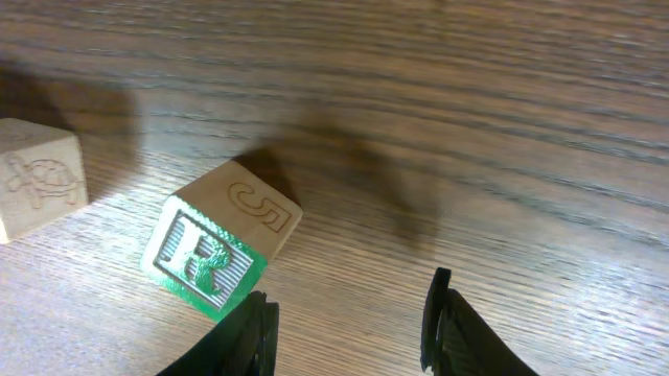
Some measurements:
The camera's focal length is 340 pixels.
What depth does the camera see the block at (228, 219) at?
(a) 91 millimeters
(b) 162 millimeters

(a) 91 millimeters

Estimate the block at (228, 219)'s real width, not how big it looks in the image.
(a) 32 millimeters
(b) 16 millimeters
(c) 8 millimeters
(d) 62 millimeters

(a) 32 millimeters

